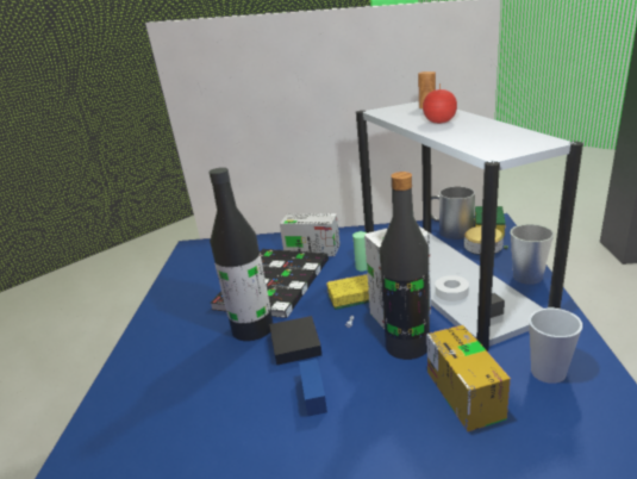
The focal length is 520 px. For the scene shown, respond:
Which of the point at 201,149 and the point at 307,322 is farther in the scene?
the point at 201,149

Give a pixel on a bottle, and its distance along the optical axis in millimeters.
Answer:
(238, 263), 862 millimeters

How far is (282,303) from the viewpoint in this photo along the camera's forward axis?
99.8 cm

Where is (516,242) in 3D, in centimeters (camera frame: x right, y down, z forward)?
(37.8, 0.5, 95.9)

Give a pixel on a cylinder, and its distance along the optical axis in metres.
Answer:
(425, 85), 0.997 metres

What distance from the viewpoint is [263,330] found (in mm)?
928

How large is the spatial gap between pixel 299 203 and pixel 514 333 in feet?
2.729

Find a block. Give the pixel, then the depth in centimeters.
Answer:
(312, 387), 74.5 centimeters

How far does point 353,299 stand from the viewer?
0.982 meters

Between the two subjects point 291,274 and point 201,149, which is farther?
point 201,149

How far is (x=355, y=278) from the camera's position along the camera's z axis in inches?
40.43

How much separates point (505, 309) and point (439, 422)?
0.293 meters

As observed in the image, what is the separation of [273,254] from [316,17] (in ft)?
1.967

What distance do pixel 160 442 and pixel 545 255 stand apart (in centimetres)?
73.8

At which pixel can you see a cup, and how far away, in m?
(530, 252), 0.945 m

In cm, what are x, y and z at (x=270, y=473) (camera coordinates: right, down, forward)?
(-6.2, 30.1, 65.6)

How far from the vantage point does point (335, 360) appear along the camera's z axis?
2.779ft

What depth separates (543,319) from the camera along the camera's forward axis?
75.0 centimetres

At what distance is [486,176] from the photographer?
2.271 ft

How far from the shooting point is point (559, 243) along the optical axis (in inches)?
31.31
